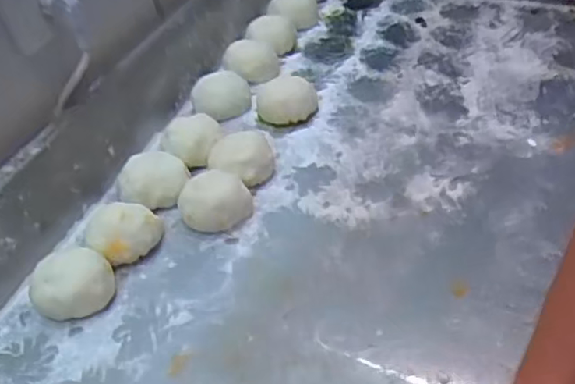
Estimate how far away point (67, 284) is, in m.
0.55
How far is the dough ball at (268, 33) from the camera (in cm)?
85.2
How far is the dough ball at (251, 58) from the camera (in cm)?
80.0
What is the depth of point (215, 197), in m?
0.61
